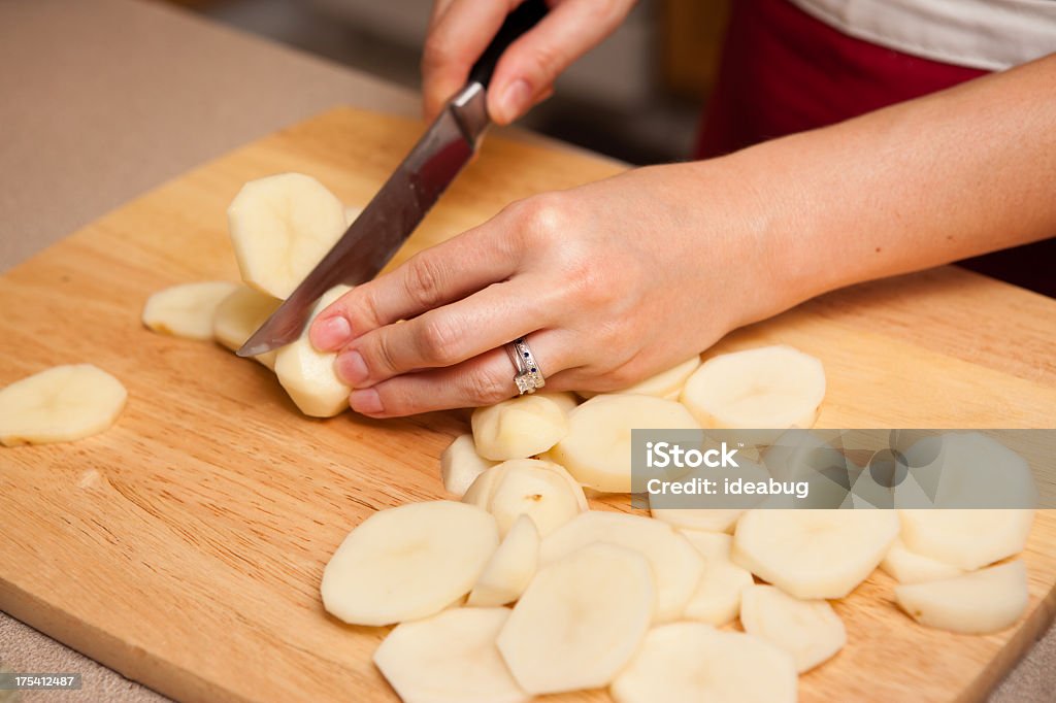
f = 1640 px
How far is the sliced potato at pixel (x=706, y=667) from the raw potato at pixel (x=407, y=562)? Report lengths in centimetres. 10.5 centimetres
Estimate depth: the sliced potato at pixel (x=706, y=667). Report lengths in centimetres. 52.0 centimetres
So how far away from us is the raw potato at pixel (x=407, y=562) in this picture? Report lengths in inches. 21.6 inches
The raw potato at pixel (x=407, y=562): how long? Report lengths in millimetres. 63 millimetres
